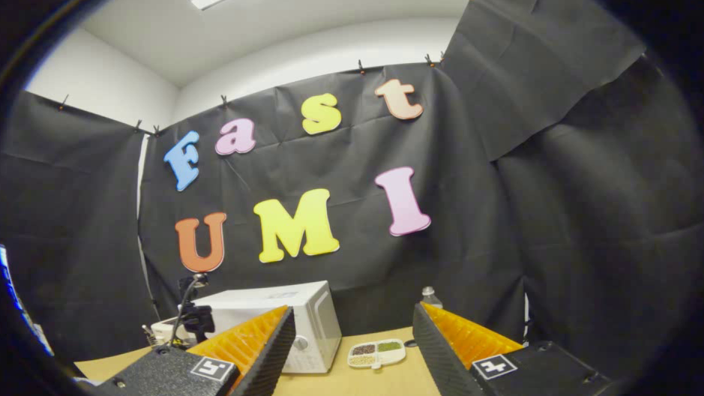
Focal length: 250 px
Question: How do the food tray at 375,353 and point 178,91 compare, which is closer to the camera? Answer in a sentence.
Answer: The food tray at 375,353 is closer.

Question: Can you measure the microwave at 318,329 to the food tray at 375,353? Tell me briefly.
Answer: Looks like 20 cm.

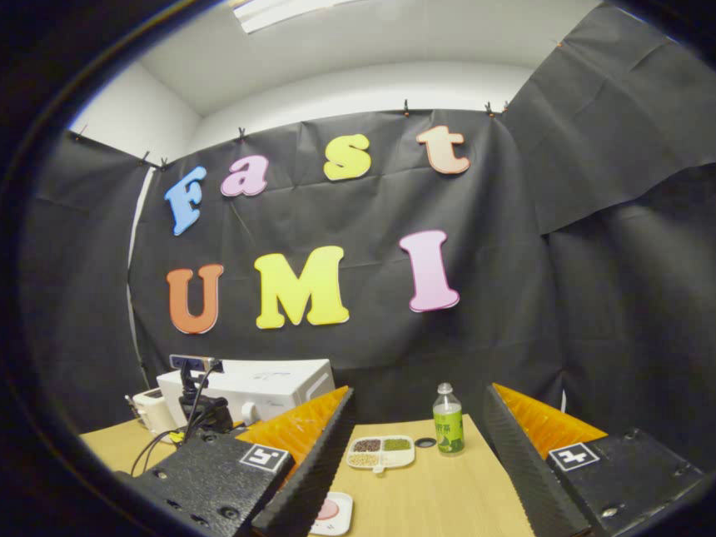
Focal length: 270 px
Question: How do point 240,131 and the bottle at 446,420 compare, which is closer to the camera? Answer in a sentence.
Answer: The bottle at 446,420 is closer.

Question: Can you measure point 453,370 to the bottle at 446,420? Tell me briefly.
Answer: Looks like 34 cm.

